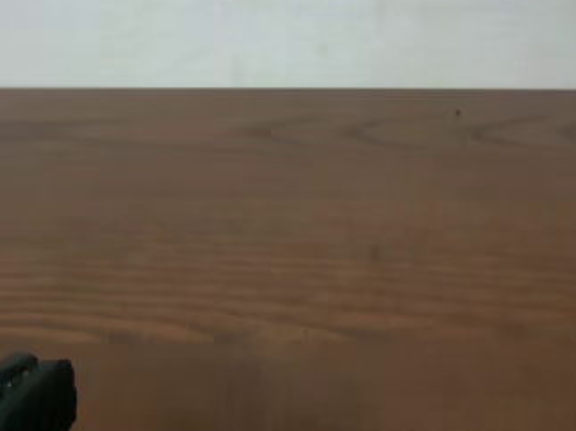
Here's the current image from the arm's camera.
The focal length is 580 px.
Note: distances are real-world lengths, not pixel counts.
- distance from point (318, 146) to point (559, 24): 29 cm.
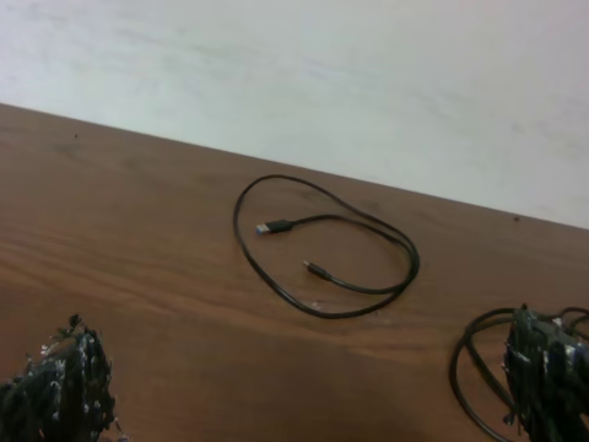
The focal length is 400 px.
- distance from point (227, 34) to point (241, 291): 36 cm.
